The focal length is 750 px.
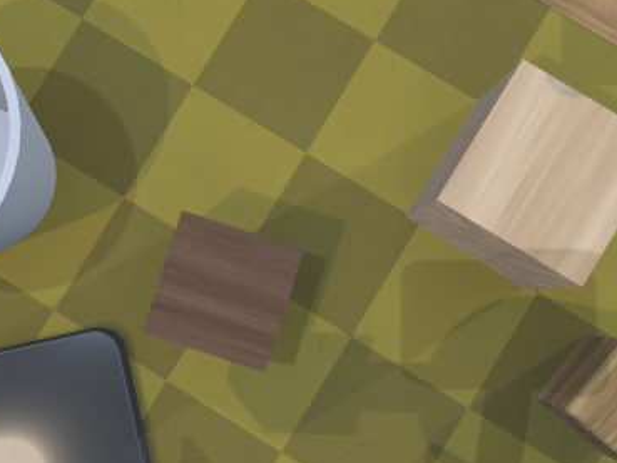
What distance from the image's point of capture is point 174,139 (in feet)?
0.92

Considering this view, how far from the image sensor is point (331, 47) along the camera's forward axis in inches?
11.33

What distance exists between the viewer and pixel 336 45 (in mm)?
288

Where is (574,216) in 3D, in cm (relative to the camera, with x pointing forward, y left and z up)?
(23.5, -8.0, 0.4)

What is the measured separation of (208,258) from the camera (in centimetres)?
23.7

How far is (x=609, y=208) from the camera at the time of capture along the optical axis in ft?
0.77

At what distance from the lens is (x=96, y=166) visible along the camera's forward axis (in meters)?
0.28

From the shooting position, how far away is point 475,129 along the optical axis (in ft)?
0.80

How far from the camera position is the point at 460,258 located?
28.4 cm

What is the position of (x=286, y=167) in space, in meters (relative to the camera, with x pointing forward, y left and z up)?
(0.283, 0.008, 0.024)

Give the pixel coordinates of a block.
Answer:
(223, 291)

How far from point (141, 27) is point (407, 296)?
143mm
